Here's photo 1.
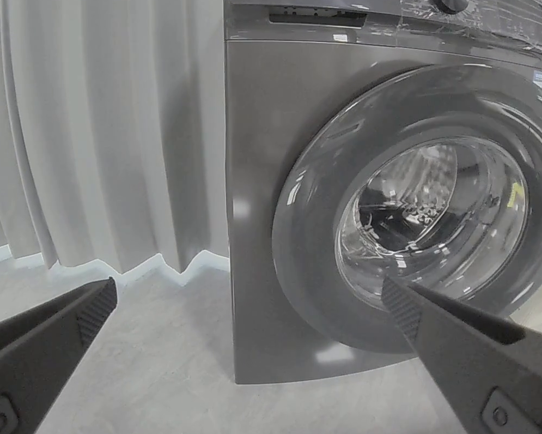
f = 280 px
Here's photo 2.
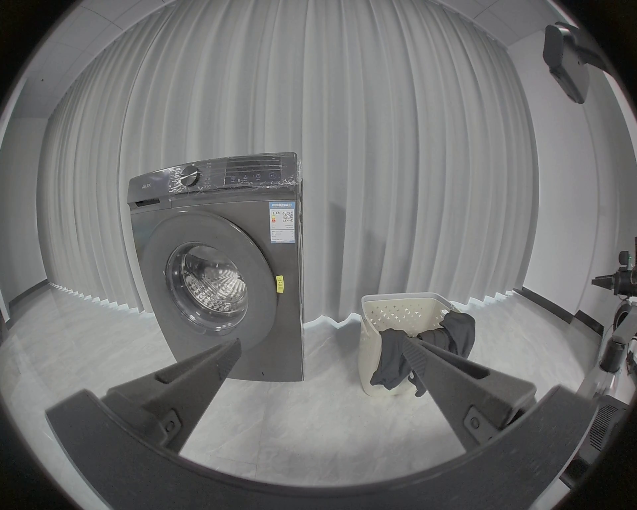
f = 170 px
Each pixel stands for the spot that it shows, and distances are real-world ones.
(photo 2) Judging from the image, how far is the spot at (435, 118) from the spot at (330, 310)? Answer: 137.4cm
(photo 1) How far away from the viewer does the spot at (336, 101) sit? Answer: 33.4cm
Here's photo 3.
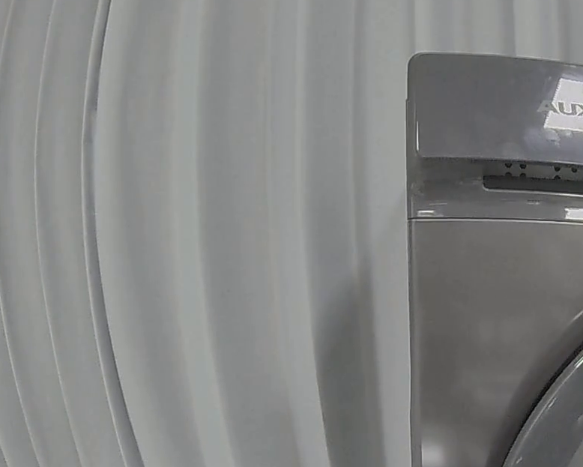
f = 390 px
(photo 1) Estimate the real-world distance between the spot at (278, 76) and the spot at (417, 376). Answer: 78.4cm
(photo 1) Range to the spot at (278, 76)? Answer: 30.8cm
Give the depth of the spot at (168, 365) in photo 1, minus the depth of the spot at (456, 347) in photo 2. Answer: 26.3cm
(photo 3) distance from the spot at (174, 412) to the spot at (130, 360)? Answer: 14.7cm
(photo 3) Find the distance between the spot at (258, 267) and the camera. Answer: 75.7cm
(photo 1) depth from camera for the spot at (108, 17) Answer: 52.8cm
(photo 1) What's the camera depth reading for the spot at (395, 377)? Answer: 68.2cm
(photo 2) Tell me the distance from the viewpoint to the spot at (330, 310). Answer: 106.8cm
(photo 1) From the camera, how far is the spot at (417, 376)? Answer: 67.6cm
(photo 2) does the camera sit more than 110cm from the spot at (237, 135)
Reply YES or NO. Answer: NO
